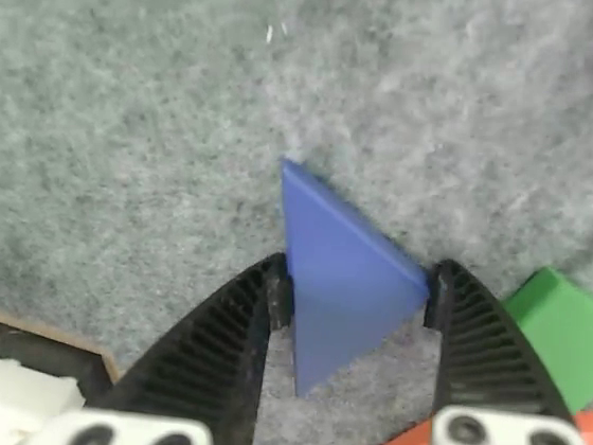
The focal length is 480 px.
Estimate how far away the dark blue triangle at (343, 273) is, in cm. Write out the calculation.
True size ≈ 3.0 cm
Edges: (291, 278), (420, 268)
Size in pixels = sqrt((420 - 291)^2 + (278 - 268)^2) = 129 px
Distance = focal length * true size / size in pixels = 480 * 3.0 / 129 = 11.2 cm
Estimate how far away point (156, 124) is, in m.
0.10
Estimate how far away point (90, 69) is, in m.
0.10
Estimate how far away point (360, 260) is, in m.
0.11
